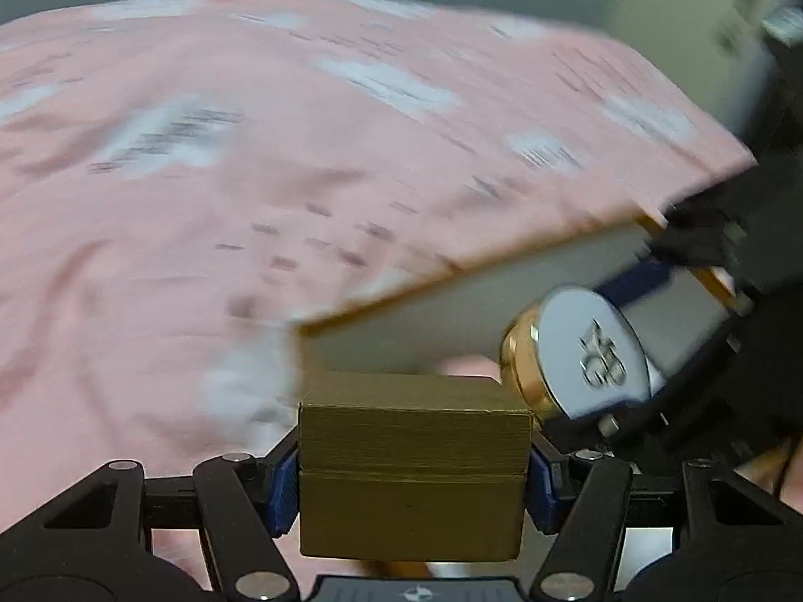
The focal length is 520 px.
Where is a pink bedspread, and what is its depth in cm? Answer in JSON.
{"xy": [136, 236], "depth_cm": 40.4}
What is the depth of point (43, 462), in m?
0.247
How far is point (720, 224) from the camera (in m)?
0.163
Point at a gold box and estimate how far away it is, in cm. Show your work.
Location: (411, 466)
Endpoints: (300, 466), (526, 473)
Size in pixels = √((526 − 300)² + (473 − 466)²) = 226 px
Physical size ≈ 5.3 cm
Depth = focal length × physical size / size in pixels = 520 × 5.3 / 226 = 12.2 cm
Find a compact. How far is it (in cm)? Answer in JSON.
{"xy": [588, 358], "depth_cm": 19.8}
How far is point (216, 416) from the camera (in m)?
0.306
